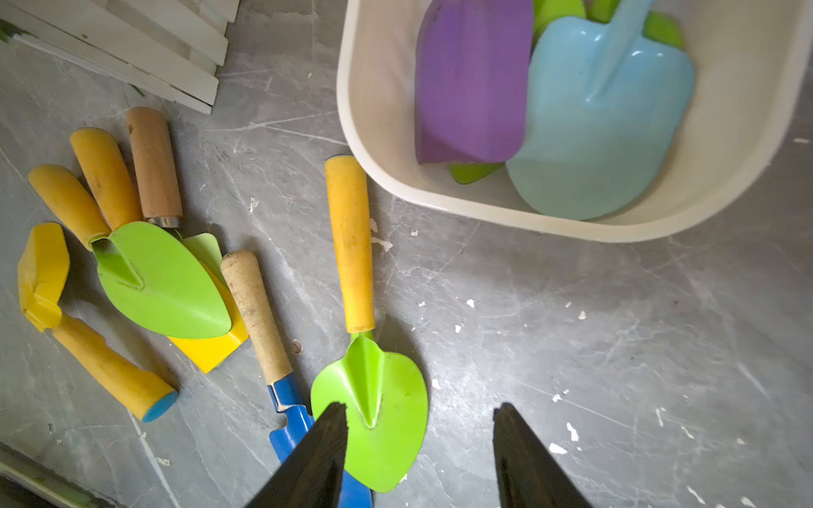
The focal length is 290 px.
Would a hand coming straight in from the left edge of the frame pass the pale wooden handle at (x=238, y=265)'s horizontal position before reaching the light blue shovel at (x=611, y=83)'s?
Yes
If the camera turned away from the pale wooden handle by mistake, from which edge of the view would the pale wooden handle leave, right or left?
Left
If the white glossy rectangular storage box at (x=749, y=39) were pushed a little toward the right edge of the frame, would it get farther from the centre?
Yes
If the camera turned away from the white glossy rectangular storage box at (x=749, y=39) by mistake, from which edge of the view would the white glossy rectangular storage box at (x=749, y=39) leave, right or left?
Right
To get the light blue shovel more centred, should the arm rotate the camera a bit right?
Yes
